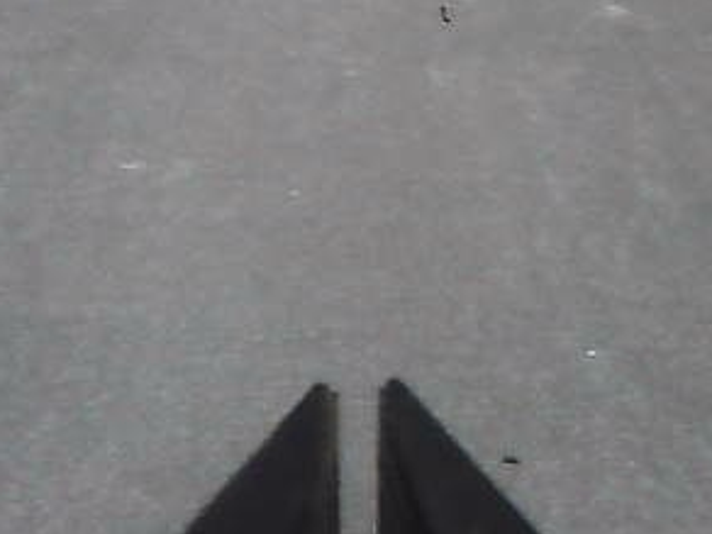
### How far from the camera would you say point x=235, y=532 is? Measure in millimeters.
approx. 92 mm

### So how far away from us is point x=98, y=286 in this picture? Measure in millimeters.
approx. 321 mm

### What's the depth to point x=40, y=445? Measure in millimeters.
approx. 275 mm

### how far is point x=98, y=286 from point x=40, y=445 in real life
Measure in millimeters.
approx. 59 mm

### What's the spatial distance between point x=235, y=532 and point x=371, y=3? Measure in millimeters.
approx. 406 mm

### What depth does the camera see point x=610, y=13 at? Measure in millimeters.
approx. 479 mm

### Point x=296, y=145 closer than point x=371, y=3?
yes

